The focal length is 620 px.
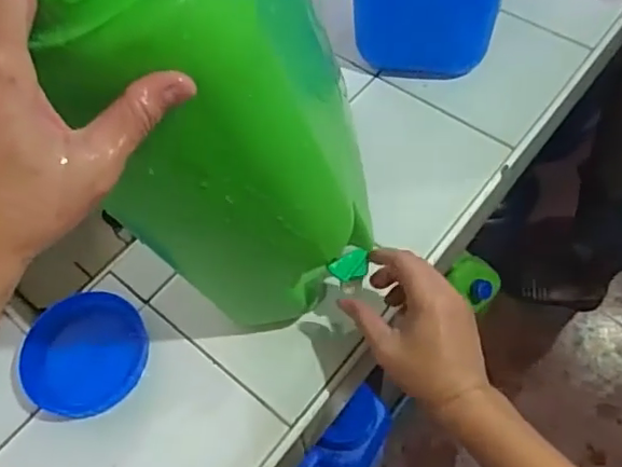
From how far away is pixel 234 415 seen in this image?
0.595m

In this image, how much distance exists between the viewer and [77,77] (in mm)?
288

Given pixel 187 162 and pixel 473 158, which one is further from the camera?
pixel 473 158

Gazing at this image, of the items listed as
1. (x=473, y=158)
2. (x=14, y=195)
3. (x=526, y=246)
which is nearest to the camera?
(x=14, y=195)

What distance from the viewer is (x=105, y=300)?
64.2cm

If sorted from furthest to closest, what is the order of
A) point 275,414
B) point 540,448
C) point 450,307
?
1. point 275,414
2. point 450,307
3. point 540,448

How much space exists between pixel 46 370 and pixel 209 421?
171 mm

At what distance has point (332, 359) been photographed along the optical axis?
610 millimetres

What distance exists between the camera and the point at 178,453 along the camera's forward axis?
0.585 m

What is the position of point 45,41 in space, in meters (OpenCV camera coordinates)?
(-0.120, -0.087, 0.275)

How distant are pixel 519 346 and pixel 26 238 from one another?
4.998 feet

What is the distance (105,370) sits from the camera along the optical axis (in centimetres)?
61.8

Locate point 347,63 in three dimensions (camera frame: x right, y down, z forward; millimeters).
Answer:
(48, -224, 803)

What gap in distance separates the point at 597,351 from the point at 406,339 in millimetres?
1202

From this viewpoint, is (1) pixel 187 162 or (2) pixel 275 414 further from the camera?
(2) pixel 275 414

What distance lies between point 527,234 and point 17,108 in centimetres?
132.2

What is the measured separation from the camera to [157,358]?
62.6 centimetres

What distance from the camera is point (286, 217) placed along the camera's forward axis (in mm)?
440

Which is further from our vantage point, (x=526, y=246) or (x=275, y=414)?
(x=526, y=246)

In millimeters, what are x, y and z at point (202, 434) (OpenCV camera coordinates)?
(-102, 187, 591)

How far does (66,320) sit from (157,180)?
31.7 cm

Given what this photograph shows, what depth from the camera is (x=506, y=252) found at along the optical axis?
1.501 metres

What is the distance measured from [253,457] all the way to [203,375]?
92 mm
